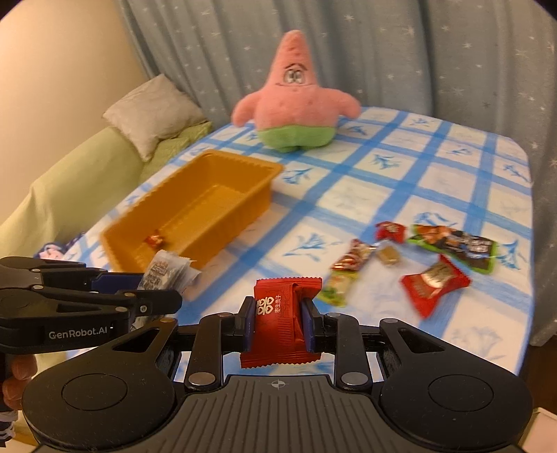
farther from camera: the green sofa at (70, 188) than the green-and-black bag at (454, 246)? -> Yes
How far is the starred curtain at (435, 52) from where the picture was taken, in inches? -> About 16.6 in from the camera.
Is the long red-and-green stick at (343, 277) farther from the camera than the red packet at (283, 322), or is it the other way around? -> The long red-and-green stick is further away.
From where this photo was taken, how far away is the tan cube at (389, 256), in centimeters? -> 27.1 cm.
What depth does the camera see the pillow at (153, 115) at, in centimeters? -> It's about 109.2 cm away.
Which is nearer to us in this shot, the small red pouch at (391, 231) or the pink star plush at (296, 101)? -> The small red pouch is the nearer one.
